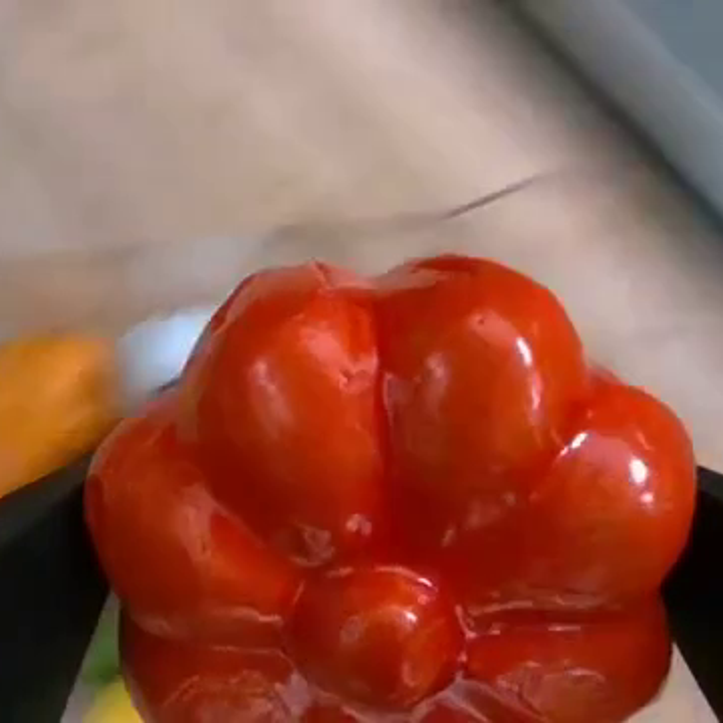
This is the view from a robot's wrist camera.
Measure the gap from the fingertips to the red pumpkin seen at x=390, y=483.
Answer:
4.0 centimeters
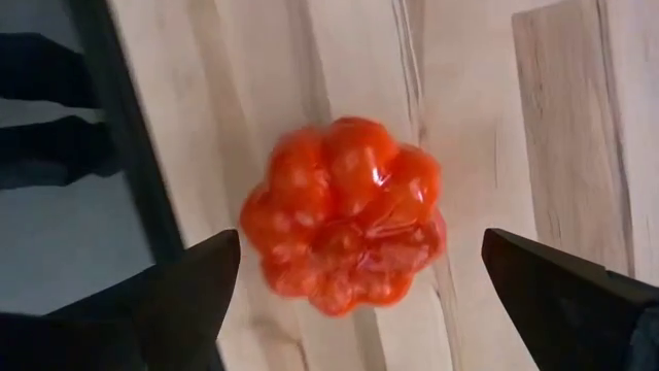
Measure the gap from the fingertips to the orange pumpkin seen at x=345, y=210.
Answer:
1.4 centimeters
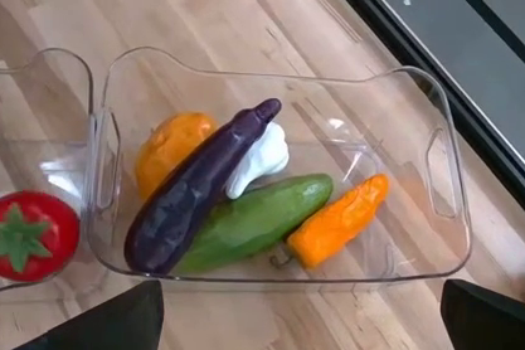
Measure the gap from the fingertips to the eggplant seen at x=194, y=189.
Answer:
20.0 centimeters
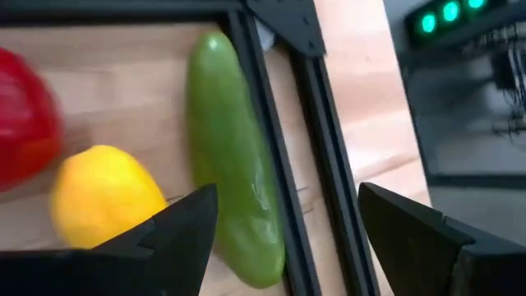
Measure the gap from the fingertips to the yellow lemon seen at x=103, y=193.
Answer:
9.0 centimeters
